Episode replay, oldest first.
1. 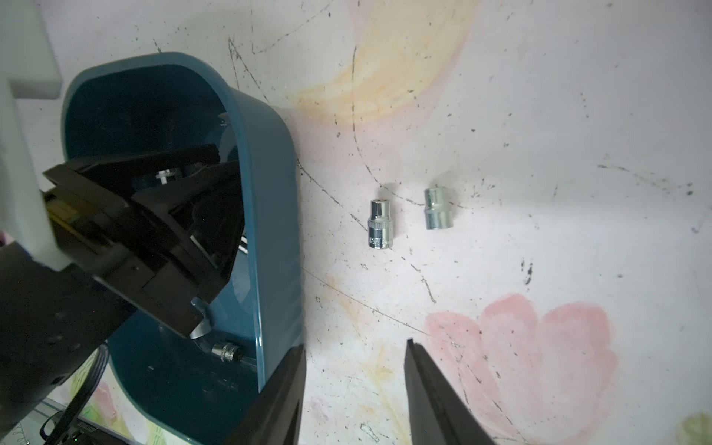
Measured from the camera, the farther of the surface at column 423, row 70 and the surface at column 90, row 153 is the surface at column 90, row 153.
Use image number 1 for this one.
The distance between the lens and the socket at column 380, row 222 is 15.9 cm.
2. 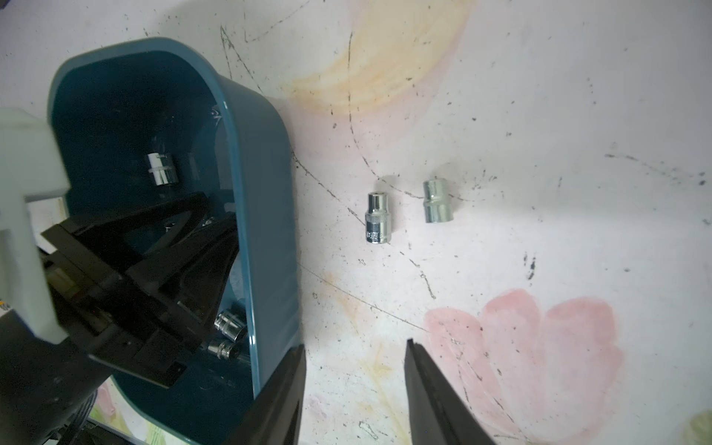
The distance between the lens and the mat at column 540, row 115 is 12.8 cm.
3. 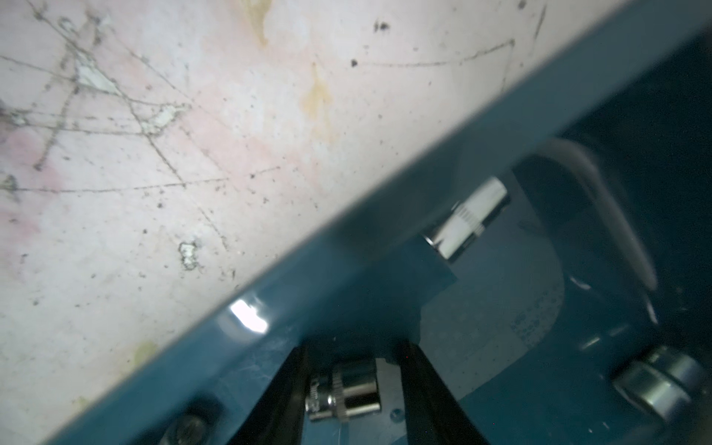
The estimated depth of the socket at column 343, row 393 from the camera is 8.9 cm.
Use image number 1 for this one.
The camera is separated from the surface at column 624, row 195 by 12.7 cm.
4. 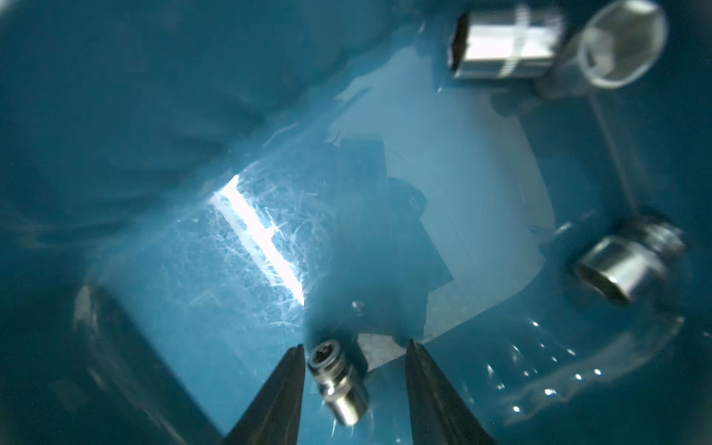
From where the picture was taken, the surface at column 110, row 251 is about 9.6 cm away.
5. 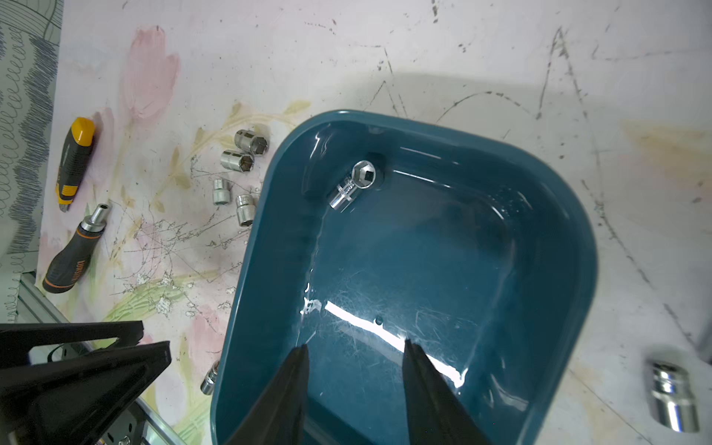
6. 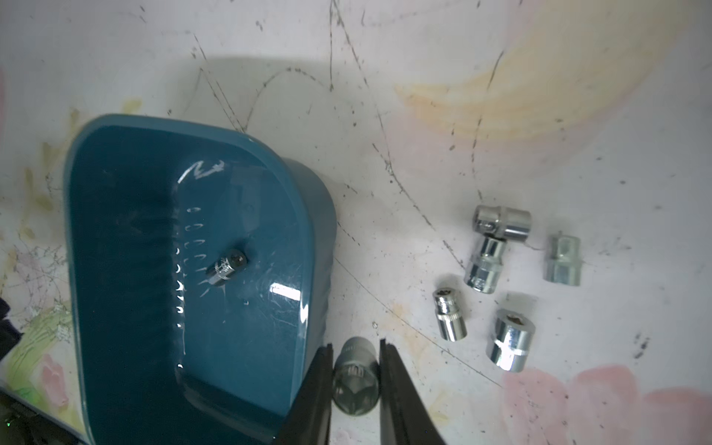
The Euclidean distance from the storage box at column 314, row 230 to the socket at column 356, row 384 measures 5.7 cm.
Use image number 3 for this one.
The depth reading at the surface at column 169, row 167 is 8.9 cm.
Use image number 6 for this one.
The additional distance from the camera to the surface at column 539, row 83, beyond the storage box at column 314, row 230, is 2.2 cm.
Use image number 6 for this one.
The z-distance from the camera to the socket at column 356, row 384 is 8.6 cm.
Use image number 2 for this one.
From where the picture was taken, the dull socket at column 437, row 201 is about 14.1 cm away.
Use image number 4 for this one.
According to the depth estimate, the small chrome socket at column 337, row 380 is 9.5 cm from the camera.
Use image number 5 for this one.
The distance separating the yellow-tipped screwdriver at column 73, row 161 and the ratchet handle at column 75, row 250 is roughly 11.7 cm.
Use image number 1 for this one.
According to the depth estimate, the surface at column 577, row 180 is 13.2 cm from the camera.
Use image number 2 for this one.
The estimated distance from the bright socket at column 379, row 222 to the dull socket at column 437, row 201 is 3.6 cm.
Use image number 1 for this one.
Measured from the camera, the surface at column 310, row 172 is 18.6 cm away.
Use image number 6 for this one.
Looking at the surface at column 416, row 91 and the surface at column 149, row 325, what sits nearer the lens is the surface at column 416, row 91.
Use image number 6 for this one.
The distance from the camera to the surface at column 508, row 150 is 14.0 cm.
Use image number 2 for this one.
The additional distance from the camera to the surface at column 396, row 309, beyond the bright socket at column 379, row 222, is 2.4 cm.
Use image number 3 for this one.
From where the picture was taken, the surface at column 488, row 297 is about 9.5 cm away.
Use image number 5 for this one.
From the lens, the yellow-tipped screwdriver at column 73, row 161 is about 35.3 cm away.
